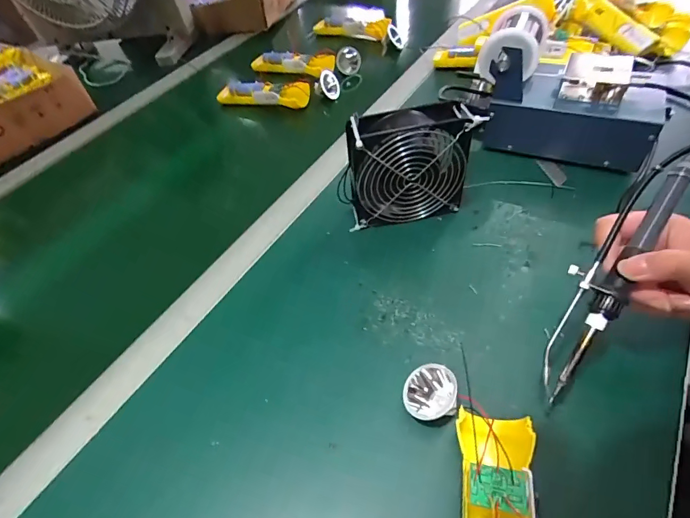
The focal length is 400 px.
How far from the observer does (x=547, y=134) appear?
0.487 m

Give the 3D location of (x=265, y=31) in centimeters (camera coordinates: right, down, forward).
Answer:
(-17.2, -49.4, 86.9)

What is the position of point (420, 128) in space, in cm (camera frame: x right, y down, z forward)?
(7.2, -12.4, 38.7)

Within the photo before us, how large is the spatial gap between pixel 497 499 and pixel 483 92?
1.730 ft

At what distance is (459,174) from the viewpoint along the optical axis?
17.05 inches

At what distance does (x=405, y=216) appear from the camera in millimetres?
467

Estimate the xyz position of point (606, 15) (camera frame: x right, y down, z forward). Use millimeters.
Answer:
(414, -386, 649)

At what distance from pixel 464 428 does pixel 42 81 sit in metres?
0.896

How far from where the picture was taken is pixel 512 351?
1.179 ft

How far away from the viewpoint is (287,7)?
91.6 centimetres

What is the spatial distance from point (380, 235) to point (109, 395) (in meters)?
0.315

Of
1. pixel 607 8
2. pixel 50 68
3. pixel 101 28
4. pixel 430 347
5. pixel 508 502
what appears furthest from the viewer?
pixel 101 28

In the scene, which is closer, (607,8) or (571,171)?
(571,171)

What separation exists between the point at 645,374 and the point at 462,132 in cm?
25.6

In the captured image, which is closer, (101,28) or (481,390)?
(481,390)

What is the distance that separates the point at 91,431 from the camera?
1.139 ft

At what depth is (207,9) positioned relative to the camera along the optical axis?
2.765ft

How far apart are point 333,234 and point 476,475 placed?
0.913 ft

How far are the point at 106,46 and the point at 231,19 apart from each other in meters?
0.317

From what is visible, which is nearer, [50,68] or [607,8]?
[607,8]

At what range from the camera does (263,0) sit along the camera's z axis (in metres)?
0.836

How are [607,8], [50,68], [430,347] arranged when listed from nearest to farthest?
[430,347] → [607,8] → [50,68]

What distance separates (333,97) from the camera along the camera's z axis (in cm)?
67.1
